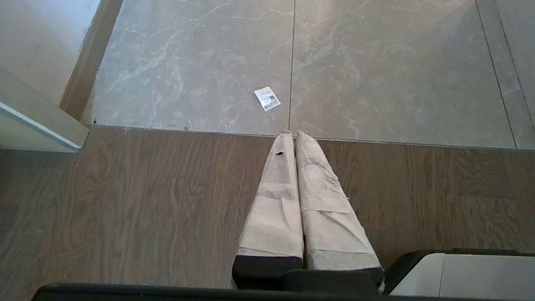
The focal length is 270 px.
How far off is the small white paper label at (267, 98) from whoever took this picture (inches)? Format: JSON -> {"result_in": 30.9}
